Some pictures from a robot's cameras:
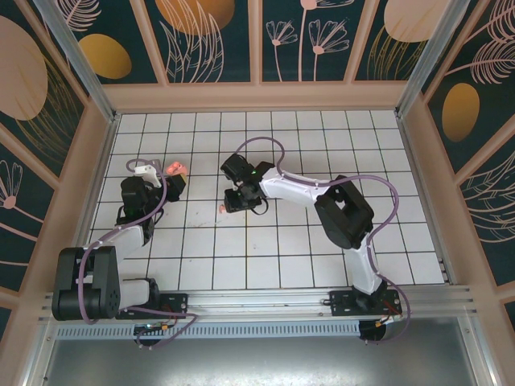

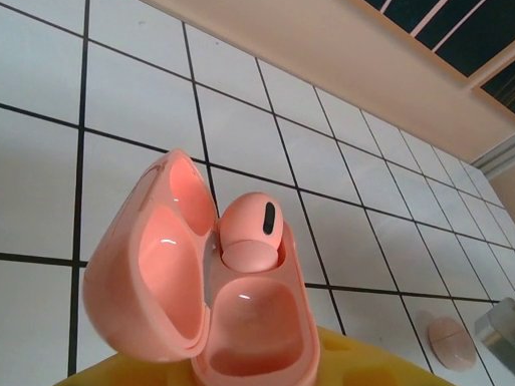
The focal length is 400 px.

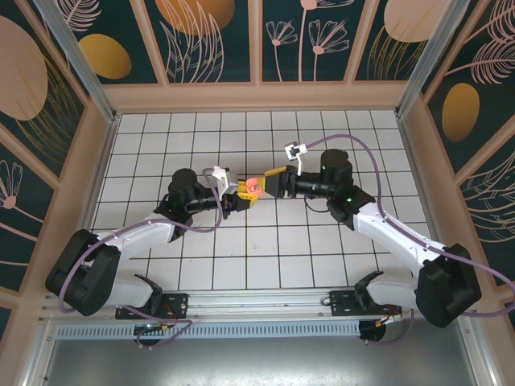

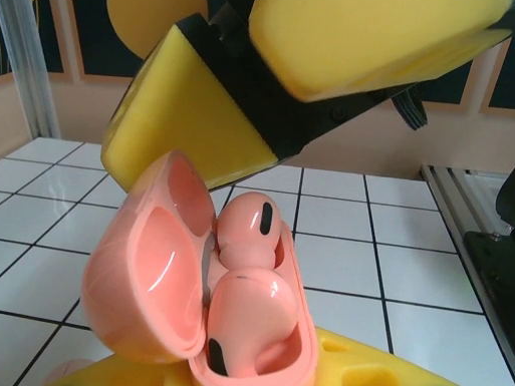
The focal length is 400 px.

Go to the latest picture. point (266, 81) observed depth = 0.149 m.
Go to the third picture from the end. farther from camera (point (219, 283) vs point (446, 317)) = Point (446, 317).
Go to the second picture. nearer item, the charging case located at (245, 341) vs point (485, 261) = The charging case located at (245, 341).
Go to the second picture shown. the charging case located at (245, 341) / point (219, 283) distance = 0.013 m.
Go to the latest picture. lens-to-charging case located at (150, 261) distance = 0.058 m.
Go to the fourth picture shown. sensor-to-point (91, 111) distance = 0.766 m.
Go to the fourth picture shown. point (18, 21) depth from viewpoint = 0.683 m.
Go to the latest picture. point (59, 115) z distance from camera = 0.782 m.
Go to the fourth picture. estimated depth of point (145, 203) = 0.067 m.
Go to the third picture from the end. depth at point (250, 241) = 0.085 m.
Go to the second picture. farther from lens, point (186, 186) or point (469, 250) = Point (469, 250).
